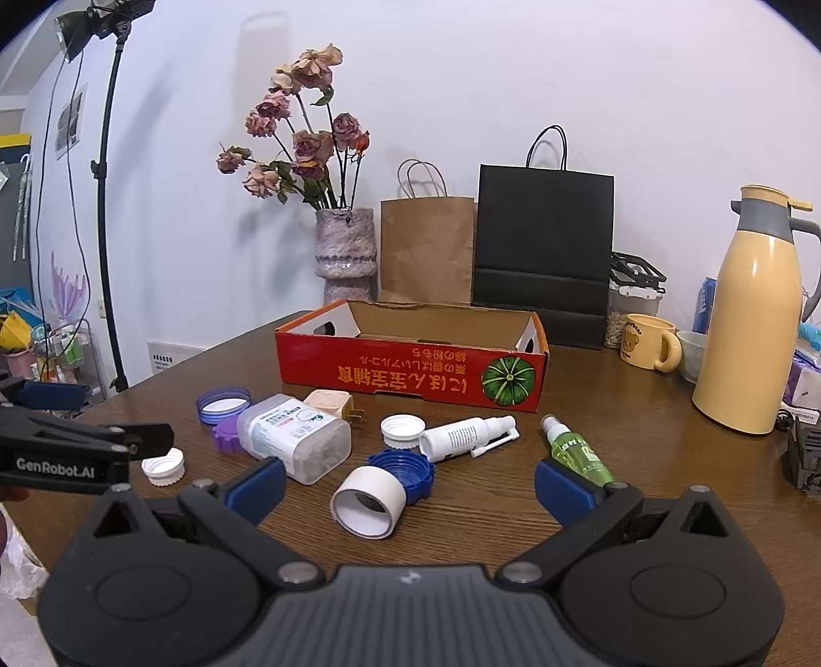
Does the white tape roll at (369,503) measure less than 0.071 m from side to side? yep
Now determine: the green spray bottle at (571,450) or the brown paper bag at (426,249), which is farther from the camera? the brown paper bag
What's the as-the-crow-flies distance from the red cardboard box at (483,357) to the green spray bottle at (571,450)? 0.15 m
